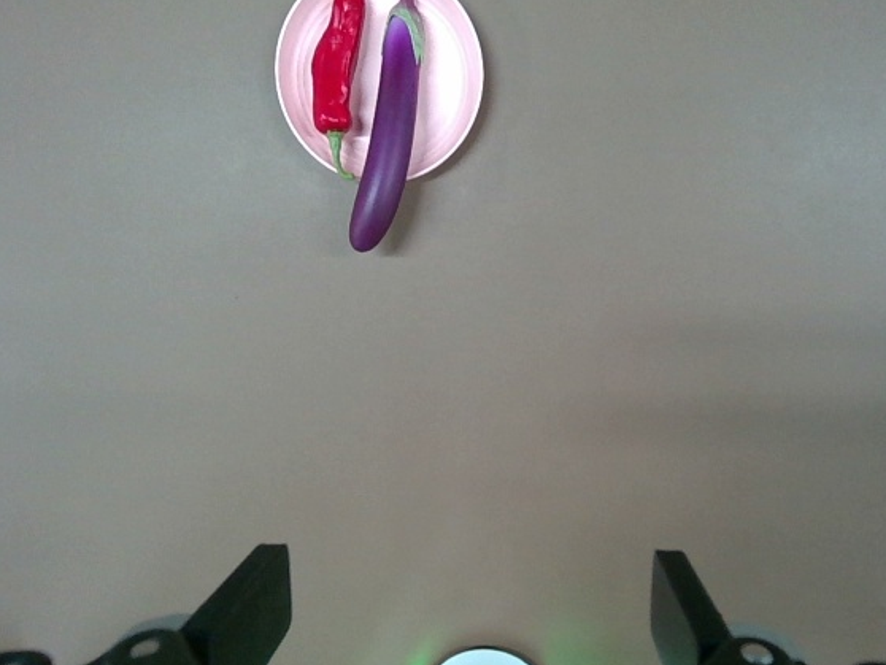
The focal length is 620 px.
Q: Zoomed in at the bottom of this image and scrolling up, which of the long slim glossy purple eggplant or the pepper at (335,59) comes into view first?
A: the long slim glossy purple eggplant
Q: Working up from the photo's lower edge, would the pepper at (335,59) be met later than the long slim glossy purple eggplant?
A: yes
